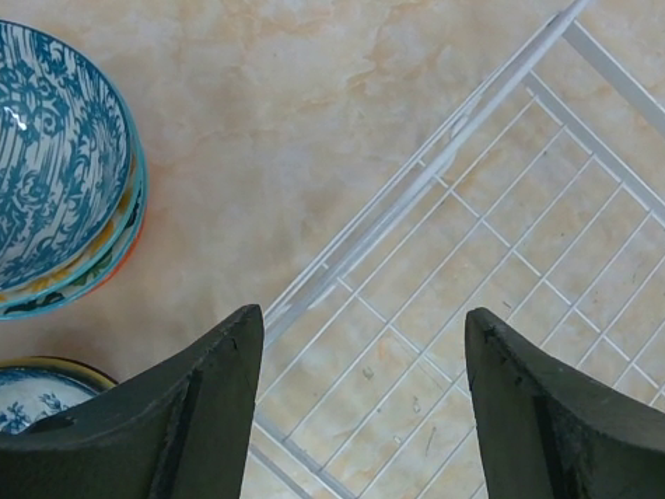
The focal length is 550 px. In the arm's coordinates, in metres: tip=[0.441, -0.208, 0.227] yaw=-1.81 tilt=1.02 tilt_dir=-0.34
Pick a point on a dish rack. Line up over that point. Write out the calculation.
Dish rack: at (514, 216)
Where the gripper would land: (320, 329)
Gap right in the picture ≈ 0.134 m
Gap up in the picture ≈ 0.077 m
Picture right, in the arm's axes = (cos(yaw), sin(yaw)) = (cos(-1.81), sin(-1.81)) = (-0.237, -0.972)
Picture up, in the arm's axes = (-sin(yaw), cos(yaw)) = (0.972, -0.237)
Move = gap right * picture right + gap up * picture up = 0.134 * (-0.237, -0.972) + 0.077 * (0.972, -0.237) = (0.043, -0.148) m
Goal = tip + move = (0.441, -0.208) + (0.043, -0.148) = (0.484, -0.356) m
Distance to move = sqrt(0.043^2 + (-0.148)^2) = 0.154 m
Already lined up (within 0.02 m)? 0.154 >= 0.02, so no
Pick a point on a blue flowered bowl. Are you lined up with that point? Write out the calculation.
Blue flowered bowl: at (20, 132)
Where the gripper would land: (320, 329)
Gap right in the picture ≈ -0.145 m
Gap up in the picture ≈ 0.089 m
Picture right, in the arm's axes = (cos(yaw), sin(yaw)) = (cos(-1.81), sin(-1.81)) = (-0.237, -0.972)
Picture up, in the arm's axes = (-sin(yaw), cos(yaw)) = (0.972, -0.237)
Move = gap right * picture right + gap up * picture up = -0.145 * (-0.237, -0.972) + 0.089 * (0.972, -0.237) = (0.121, 0.120) m
Goal = tip + move = (0.441, -0.208) + (0.121, 0.120) = (0.562, -0.088) m
Distance to move = sqrt(0.121^2 + 0.120^2) = 0.170 m
Lined up (within 0.02 m)? 0.170 >= 0.02, so no
